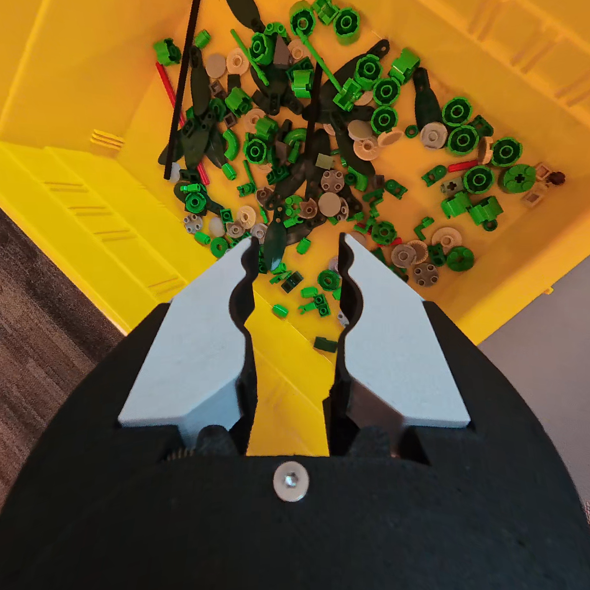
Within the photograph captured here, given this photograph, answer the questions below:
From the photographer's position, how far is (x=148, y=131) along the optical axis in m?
0.23

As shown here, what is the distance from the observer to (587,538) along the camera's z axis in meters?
0.05

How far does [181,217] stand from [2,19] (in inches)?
5.38

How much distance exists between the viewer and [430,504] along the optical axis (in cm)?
5.1

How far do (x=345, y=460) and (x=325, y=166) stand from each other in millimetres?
174

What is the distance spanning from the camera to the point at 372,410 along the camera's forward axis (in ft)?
0.23

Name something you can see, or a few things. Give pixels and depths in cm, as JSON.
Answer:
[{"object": "long black rod", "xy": [181, 89], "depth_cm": 20.9}, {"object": "yellow bin", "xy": [72, 58], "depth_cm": 17.7}]

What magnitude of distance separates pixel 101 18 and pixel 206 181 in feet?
0.35

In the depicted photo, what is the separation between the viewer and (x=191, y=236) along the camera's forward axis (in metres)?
0.24

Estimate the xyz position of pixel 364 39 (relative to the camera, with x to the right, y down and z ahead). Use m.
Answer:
(0.042, -0.157, 0.174)

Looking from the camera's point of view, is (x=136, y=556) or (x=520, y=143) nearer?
(x=136, y=556)

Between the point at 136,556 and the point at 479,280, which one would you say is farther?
the point at 479,280

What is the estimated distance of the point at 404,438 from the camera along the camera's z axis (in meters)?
0.07

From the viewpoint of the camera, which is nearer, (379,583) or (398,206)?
(379,583)

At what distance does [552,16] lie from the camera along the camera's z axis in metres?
0.09

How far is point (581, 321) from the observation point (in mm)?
185

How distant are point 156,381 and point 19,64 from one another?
212 mm

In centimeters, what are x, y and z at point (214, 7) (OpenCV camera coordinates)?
(-5.6, -19.9, 19.5)
